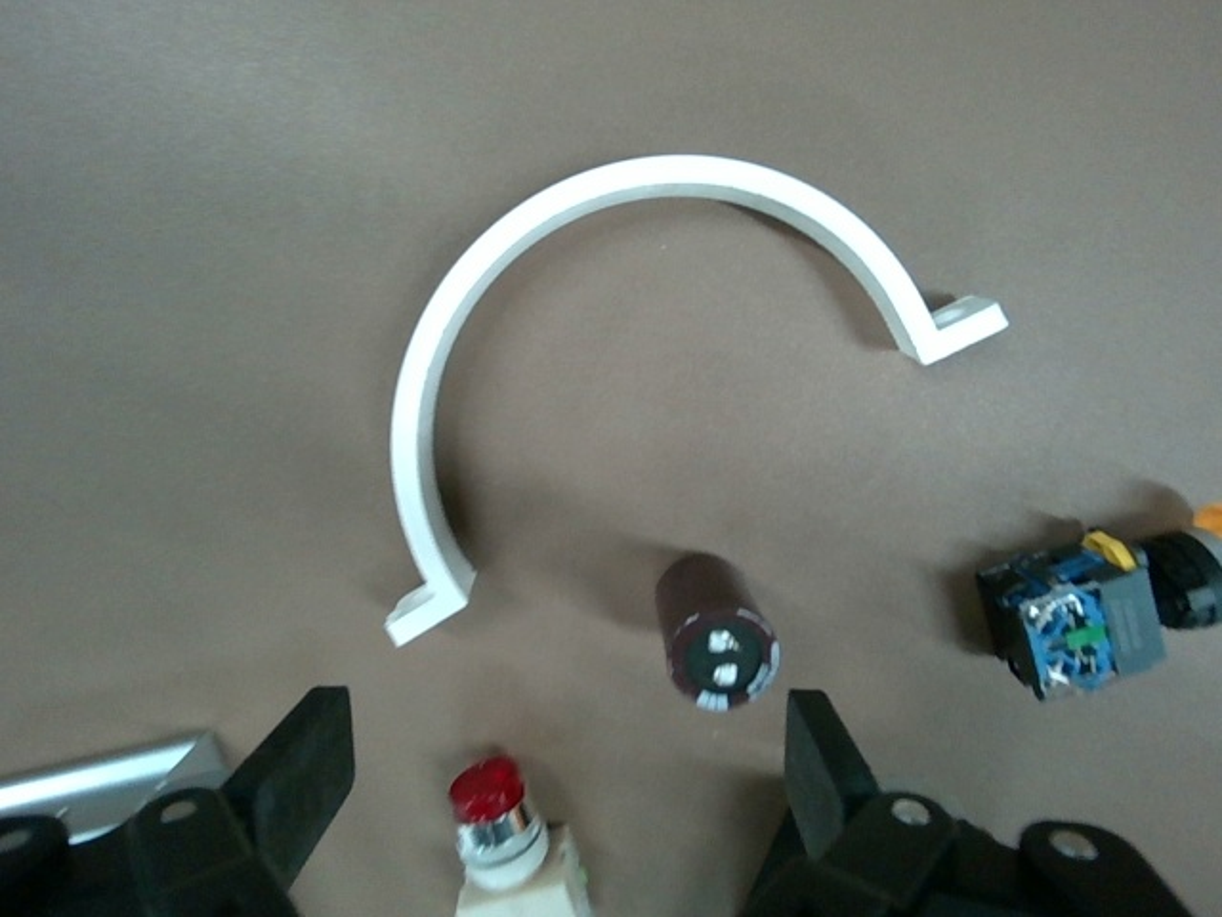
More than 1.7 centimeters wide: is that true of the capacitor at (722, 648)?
Yes.

